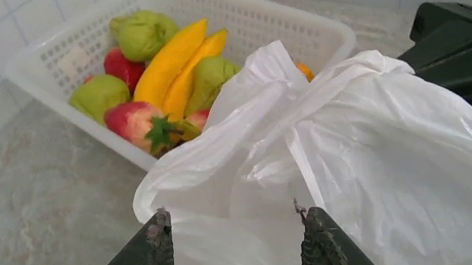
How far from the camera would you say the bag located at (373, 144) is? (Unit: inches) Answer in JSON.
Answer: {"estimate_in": 4.6}
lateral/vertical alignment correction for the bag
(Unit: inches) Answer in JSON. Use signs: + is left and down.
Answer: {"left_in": -1.6, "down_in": -0.2}
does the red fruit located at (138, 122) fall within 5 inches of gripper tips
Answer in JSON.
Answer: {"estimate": false}
